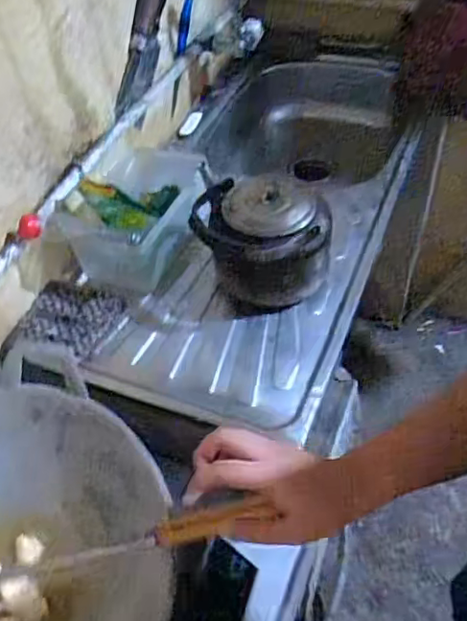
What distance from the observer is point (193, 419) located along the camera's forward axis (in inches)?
29.65

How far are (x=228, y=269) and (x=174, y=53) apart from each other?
0.631 metres

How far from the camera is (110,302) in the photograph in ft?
3.003

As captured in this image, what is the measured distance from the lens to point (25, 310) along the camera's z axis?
2.935 ft

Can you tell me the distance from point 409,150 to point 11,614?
964mm

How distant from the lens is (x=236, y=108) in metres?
1.389

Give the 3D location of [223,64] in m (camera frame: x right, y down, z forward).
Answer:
(-0.022, -0.564, 1.355)

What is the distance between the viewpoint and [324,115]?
5.092 feet

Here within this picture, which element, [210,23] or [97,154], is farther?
[210,23]

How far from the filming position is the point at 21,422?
69.1cm

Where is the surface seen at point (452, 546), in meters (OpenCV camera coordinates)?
(0.461, 0.498, 1.273)

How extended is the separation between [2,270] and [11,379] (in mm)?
167

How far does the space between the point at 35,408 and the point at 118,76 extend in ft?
2.142

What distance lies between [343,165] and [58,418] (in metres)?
1.200

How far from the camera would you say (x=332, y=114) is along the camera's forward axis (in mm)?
1562

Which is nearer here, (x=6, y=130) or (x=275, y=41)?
(x=6, y=130)

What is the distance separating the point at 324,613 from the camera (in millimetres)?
1249

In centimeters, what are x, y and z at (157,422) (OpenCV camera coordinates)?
(-9.2, 13.5, 72.1)

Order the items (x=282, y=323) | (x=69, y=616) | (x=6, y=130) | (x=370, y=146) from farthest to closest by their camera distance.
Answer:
(x=370, y=146) > (x=282, y=323) > (x=6, y=130) > (x=69, y=616)

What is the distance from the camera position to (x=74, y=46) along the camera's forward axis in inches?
35.13

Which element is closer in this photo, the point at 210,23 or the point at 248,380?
the point at 248,380

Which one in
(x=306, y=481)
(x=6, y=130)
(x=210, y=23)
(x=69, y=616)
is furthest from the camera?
(x=210, y=23)

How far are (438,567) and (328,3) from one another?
1.253 meters
